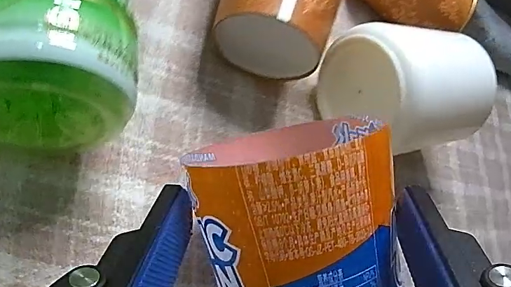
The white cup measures 7 cm across.
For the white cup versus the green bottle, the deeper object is the white cup.
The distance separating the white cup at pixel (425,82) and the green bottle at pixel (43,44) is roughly 17 cm.
